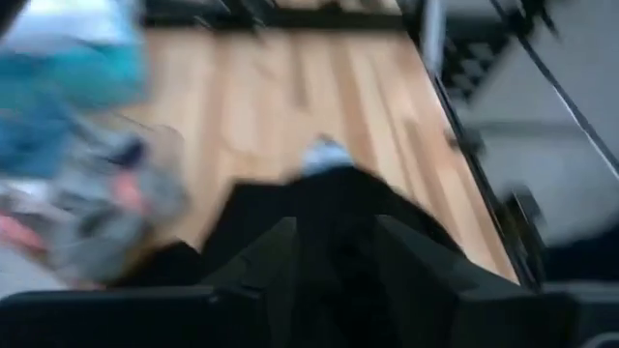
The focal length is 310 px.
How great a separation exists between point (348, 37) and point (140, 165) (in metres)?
0.485

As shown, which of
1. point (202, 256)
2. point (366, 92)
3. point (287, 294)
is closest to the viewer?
point (287, 294)

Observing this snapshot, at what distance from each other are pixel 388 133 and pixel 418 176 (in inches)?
3.51

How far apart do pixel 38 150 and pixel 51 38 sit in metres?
0.151

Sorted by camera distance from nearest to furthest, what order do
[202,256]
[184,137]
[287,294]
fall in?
[287,294]
[202,256]
[184,137]

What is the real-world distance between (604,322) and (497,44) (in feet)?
2.687

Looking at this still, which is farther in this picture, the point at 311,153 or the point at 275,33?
the point at 275,33

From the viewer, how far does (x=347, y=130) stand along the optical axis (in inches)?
19.99

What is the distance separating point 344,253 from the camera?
342mm

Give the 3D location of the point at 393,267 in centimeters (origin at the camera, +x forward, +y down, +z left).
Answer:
(9.0, 2.6, -2.3)

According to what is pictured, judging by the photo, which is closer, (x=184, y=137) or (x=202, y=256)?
(x=202, y=256)

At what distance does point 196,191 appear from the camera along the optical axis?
0.417m

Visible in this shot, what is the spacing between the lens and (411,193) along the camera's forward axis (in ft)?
1.479

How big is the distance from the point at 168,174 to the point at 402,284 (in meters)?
0.410

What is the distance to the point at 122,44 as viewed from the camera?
16.25 inches

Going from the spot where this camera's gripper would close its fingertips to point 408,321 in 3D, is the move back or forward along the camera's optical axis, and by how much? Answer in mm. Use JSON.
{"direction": "back", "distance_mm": 28}

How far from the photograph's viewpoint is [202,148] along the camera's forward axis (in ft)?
1.502

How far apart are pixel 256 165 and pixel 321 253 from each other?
0.561 feet

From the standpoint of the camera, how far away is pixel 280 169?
45.0 centimetres

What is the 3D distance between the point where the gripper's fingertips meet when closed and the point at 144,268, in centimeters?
32.2

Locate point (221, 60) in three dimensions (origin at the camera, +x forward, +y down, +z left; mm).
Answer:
(575, -215, 165)

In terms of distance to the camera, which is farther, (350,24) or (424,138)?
(350,24)

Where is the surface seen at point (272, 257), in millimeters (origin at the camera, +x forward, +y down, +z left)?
(74, 19, 9)

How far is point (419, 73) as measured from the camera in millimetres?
613

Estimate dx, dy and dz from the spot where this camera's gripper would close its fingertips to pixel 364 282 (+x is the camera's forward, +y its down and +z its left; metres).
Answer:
(0.216, 0.091, -0.045)

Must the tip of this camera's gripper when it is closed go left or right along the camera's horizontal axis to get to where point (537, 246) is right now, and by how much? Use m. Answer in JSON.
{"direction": "right", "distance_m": 0.265}

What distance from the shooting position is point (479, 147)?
19.97 inches
